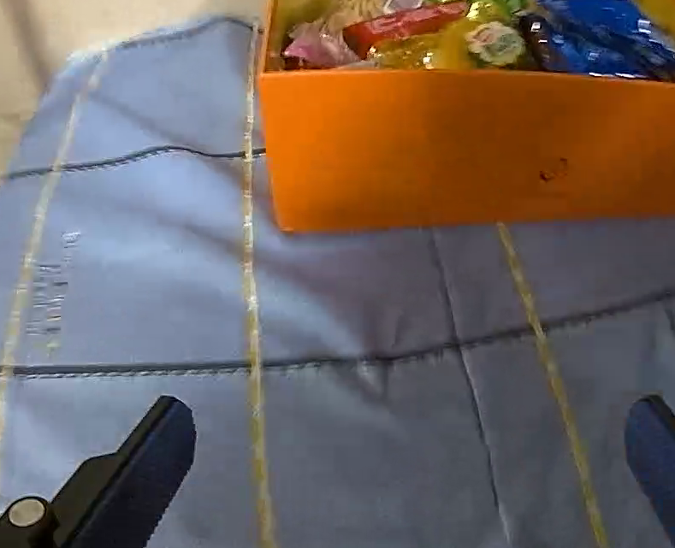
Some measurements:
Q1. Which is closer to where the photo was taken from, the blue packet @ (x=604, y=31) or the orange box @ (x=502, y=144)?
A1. the orange box

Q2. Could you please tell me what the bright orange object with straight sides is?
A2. It is an open box filled with colorful wrapped items.

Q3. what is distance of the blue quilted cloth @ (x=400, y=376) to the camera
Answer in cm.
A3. 25.9 cm

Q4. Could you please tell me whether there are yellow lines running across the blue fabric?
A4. Yes, there are yellow lines running across the blue fabric.

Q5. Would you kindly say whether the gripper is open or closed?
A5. The gripper is open.

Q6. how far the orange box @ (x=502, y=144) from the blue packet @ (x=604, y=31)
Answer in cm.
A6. 13.0 cm

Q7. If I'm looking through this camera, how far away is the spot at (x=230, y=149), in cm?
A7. 35.1 cm

